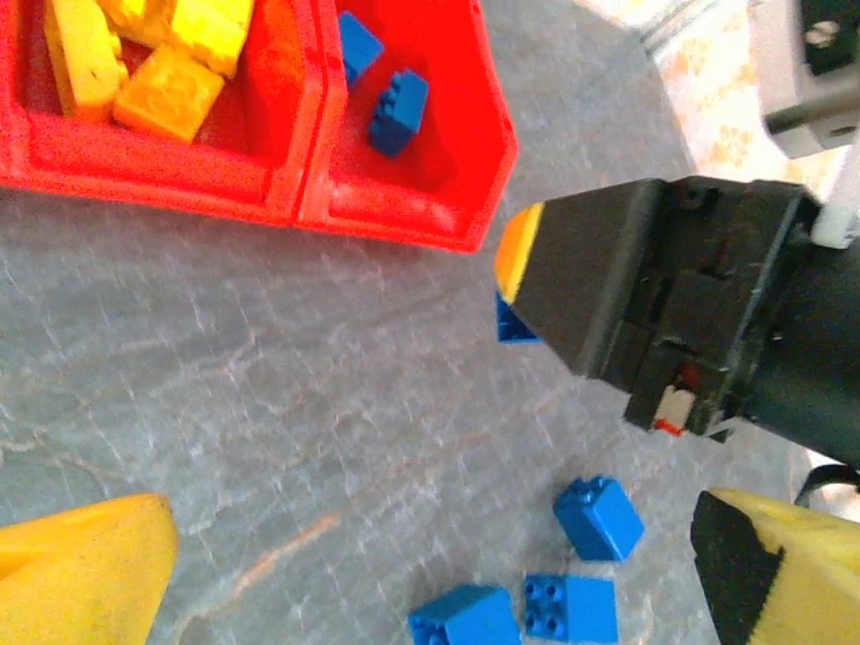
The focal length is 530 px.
**Which is it in the photo: is the yellow lego near (x=168, y=97) up or down from the small blue plastic brick near (x=598, y=518)?
A) down B) up**
B)

**In relation to the small blue plastic brick near (x=598, y=518), is the yellow lego near (x=168, y=97) right or left in the image?
A) right B) left**
B)

**Quick check: is the small blue plastic brick near (x=598, y=518) too wide for fingers that open to 9.1 cm?
A) No B) Yes**
A)

